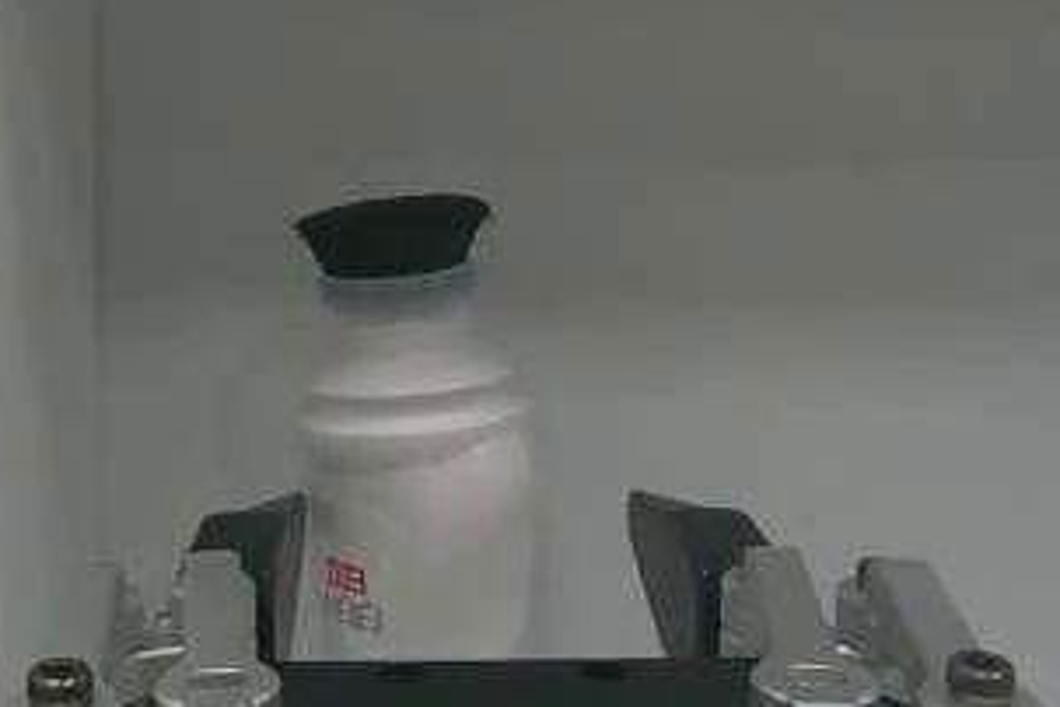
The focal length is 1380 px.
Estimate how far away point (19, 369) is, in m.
0.202
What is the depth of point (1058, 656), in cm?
28.6
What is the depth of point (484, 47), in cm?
26.9
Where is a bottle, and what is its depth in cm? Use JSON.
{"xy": [414, 414], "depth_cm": 20.6}
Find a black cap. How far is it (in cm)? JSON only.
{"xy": [383, 239], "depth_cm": 20.7}
